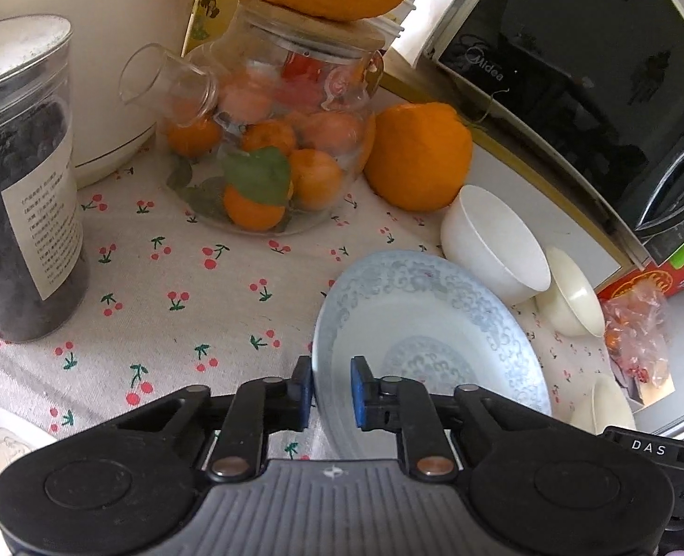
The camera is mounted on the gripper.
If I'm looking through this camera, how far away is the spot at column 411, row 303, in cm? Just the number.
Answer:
21.3
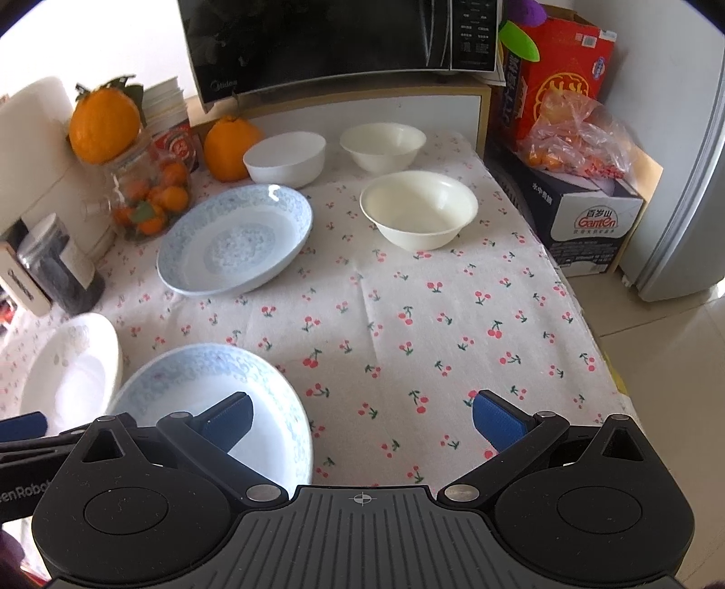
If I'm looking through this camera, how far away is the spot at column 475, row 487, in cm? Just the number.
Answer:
5.8
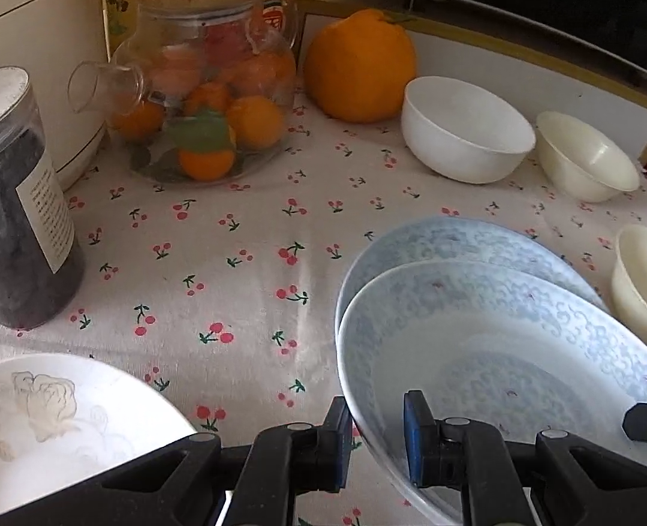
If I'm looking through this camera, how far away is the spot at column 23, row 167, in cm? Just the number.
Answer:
15.4
